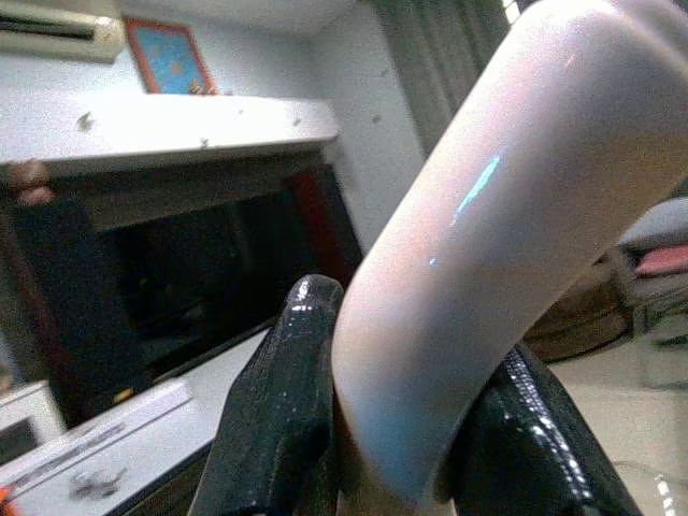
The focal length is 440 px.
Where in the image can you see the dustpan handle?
[473, 246]

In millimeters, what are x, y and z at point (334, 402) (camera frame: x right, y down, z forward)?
(-1, 22, 64)

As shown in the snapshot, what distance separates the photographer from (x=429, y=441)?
60 millimetres

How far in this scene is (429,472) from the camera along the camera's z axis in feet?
0.204

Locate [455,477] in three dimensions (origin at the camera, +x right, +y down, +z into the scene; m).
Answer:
(0.016, 0.033, 0.064)

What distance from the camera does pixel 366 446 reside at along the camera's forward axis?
62 millimetres

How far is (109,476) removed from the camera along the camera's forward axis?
890mm

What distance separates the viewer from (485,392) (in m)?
0.061

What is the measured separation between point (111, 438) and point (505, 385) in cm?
118.4

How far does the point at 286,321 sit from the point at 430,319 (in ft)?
0.074

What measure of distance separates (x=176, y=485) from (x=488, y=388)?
35.97 inches

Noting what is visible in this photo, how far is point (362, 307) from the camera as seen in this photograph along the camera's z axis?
0.206 ft

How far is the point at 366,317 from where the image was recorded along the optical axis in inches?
2.44

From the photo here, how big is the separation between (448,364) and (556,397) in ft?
0.053

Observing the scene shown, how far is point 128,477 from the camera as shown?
860mm
